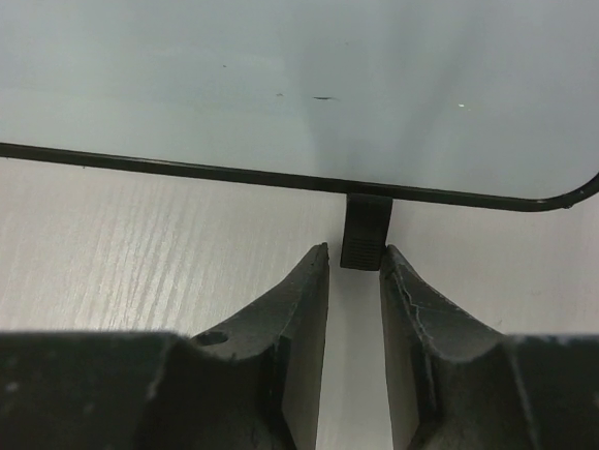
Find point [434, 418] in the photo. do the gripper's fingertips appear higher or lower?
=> In the photo, the gripper's fingertips appear higher than point [434, 418].
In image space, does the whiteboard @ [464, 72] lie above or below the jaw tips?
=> The whiteboard @ [464, 72] appears above the jaw tips in the photo.
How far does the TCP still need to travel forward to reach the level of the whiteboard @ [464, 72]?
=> To be level with the whiteboard @ [464, 72], the gripper must still advance 11 millimetres.
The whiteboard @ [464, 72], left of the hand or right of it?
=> Measured against the claw, the whiteboard @ [464, 72] lies right.
